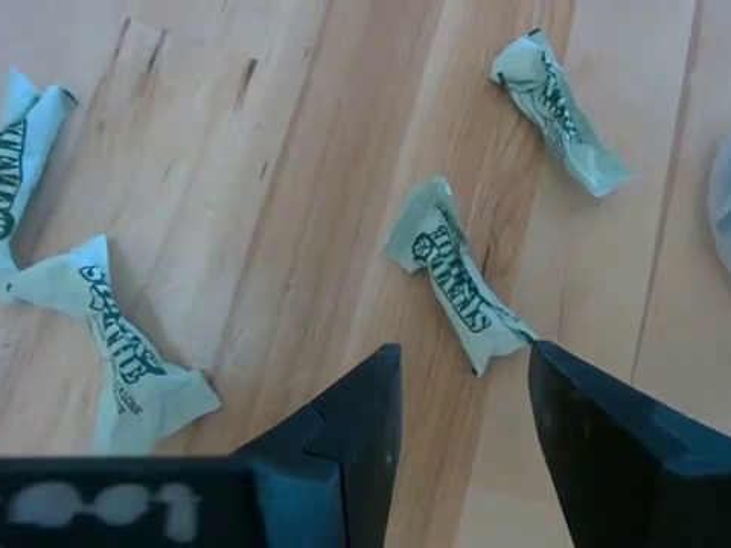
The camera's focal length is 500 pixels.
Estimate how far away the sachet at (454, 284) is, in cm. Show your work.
Real size ≈ 5.0 cm
Endpoints: (406, 202), (497, 356)
Size in the image = √((497 − 406)² + (356 − 202)²) = 179 px
Distance = focal length × real size / size in the image = 500 × 5.0 / 179 = 14.0 cm
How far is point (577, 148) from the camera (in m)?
0.142
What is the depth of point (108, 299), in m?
0.120
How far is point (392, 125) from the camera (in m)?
0.151
